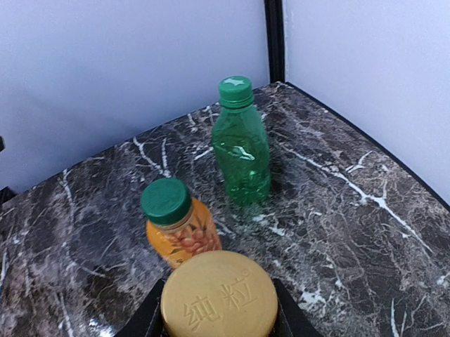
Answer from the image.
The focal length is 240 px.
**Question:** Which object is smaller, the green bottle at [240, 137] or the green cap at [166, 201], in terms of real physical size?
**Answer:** the green cap

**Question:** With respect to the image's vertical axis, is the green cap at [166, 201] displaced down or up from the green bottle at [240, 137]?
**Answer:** down

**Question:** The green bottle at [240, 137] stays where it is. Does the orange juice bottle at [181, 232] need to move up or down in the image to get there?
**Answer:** up

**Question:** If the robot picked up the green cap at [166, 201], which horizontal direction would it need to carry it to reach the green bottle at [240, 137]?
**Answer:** right

